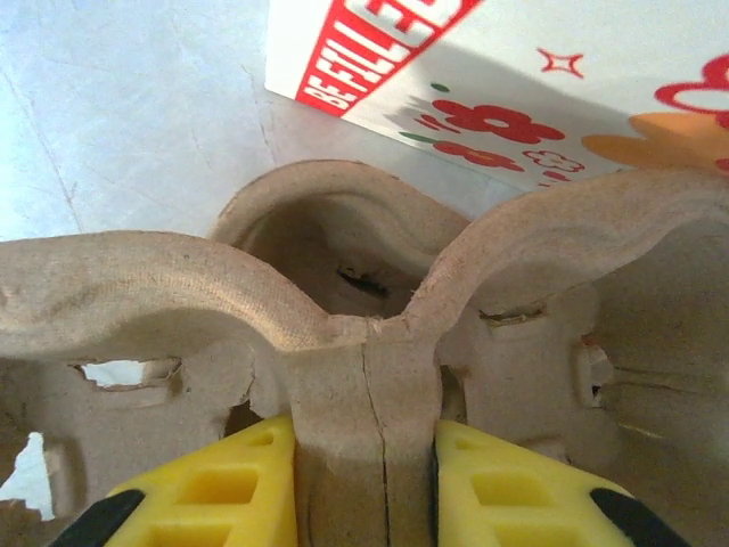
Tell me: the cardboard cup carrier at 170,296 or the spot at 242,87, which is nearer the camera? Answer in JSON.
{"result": "cardboard cup carrier at 170,296"}
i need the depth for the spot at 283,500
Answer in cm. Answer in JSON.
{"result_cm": 6.4}
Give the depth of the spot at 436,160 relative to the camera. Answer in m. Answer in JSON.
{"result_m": 0.204}
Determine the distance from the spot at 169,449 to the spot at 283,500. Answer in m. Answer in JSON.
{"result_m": 0.053}
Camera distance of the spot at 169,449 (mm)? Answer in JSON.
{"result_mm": 105}
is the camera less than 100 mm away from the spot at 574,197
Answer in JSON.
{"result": true}
